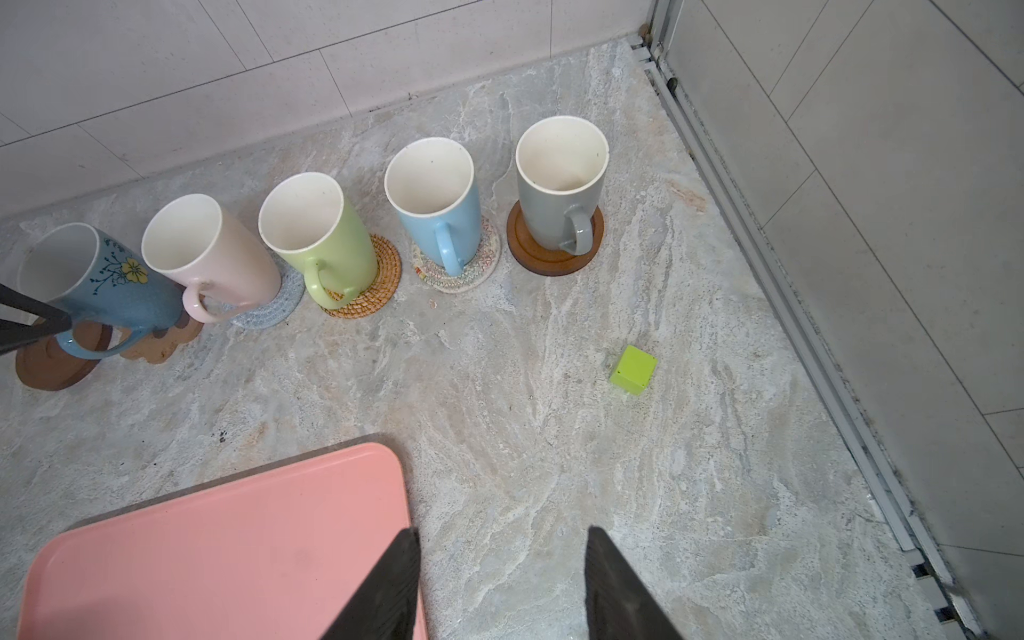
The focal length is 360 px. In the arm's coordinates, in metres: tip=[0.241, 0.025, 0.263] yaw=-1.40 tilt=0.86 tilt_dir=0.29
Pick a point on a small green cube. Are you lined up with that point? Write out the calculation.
Small green cube: pixel (633, 370)
Going straight down, the gripper lands at: (533, 510)
Error right in the image ≈ 0.095 m
Error up in the image ≈ 0.111 m
Image right, in the arm's axes = (cos(yaw), sin(yaw)) = (cos(-1.40), sin(-1.40)) = (0.170, -0.985)
Image up, in the arm's axes = (-sin(yaw), cos(yaw)) = (0.985, 0.170)
Move = error right × image right + error up × image up = 0.095 × (0.170, -0.985) + 0.111 × (0.985, 0.170) = (0.125, -0.075) m
New position = tip + move = (0.241, 0.025) + (0.125, -0.075) = (0.366, -0.050) m
Length of the move = √(0.125² + (-0.075)²) = 0.146 m
Lined up (within 0.02 m)? 0.146 ≥ 0.02, so no
